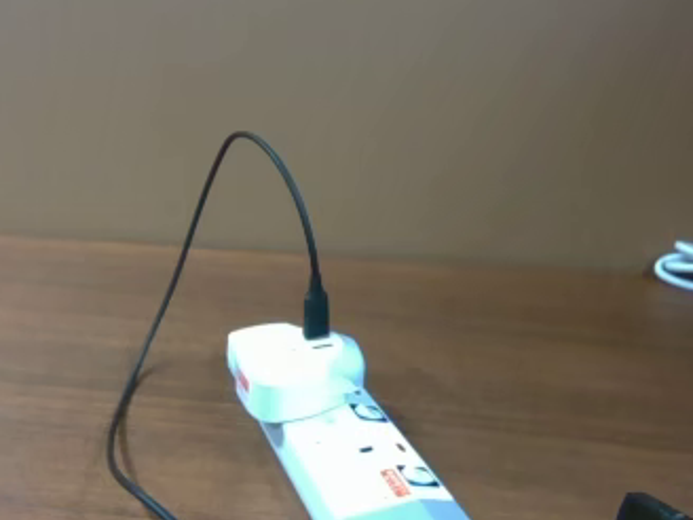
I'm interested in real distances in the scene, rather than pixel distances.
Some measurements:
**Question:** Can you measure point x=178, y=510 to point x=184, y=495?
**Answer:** around 10 mm

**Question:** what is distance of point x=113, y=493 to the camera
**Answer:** around 341 mm

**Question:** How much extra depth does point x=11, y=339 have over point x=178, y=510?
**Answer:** around 125 mm

